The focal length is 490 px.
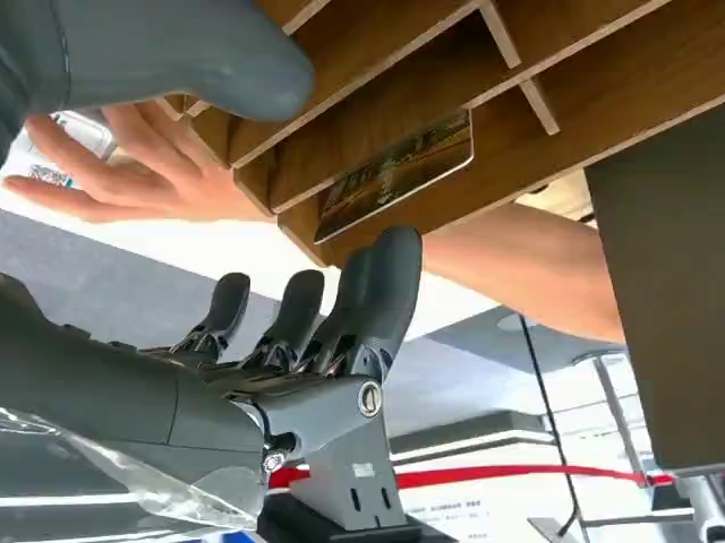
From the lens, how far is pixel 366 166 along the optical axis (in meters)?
0.145

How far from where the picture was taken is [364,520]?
86.3 cm

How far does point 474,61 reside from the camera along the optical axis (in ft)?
0.428

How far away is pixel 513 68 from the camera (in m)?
0.120

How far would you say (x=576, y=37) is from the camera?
0.367 feet

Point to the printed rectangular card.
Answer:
(394,171)

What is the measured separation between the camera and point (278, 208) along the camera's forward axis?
0.527 feet

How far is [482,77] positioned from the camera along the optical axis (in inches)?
4.97
